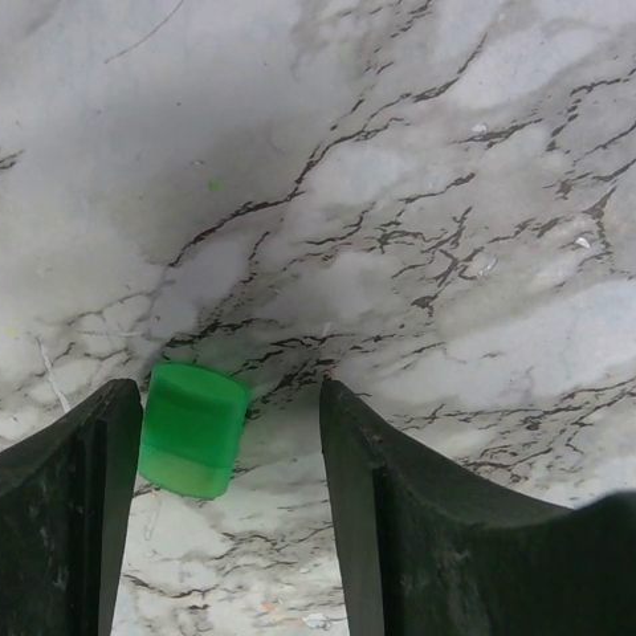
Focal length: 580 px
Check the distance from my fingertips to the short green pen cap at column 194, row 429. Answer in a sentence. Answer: The Euclidean distance from the gripper fingertips to the short green pen cap at column 194, row 429 is 13 millimetres.
